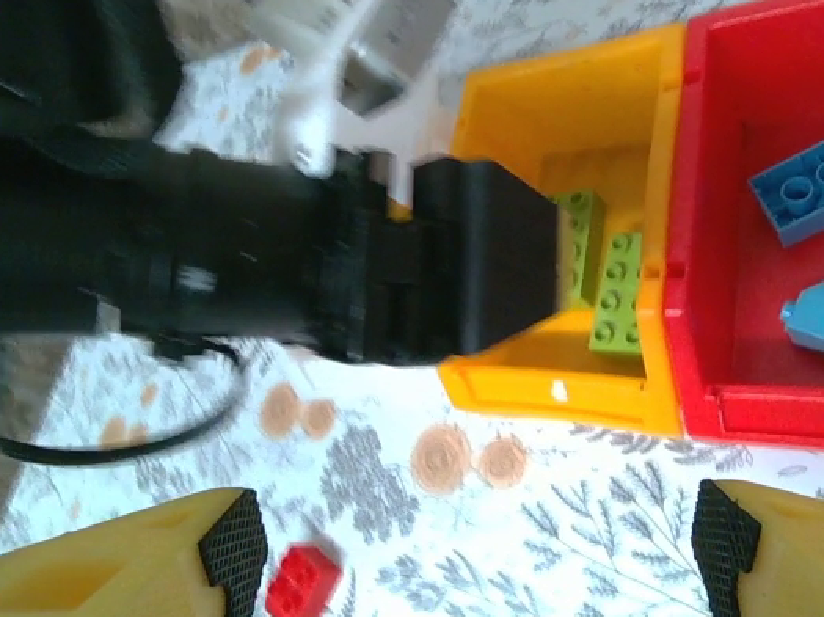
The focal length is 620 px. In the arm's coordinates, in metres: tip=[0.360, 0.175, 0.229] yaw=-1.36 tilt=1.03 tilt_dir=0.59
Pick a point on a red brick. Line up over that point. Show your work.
Red brick: pixel (302, 591)
Going straight down, the gripper lands at: (743, 563)
Gap right in the picture ~ -0.237 m
Gap up in the picture ~ -0.005 m
Picture right, in the arm's axes = (cos(yaw), sin(yaw)) = (cos(-1.36), sin(-1.36)) = (0.209, -0.978)
Picture up, in the arm's axes = (-sin(yaw), cos(yaw)) = (0.978, 0.209)
Move = gap right * picture right + gap up * picture up = -0.237 * (0.209, -0.978) + (-0.005) * (0.978, 0.209) = (-0.054, 0.231) m
Target = tip + move = (0.360, 0.175) + (-0.054, 0.231) = (0.306, 0.406) m
Length of the move = sqrt((-0.054)**2 + 0.231**2) = 0.237 m
Lined up already (within 0.02 m)? 0.237 >= 0.02, so no
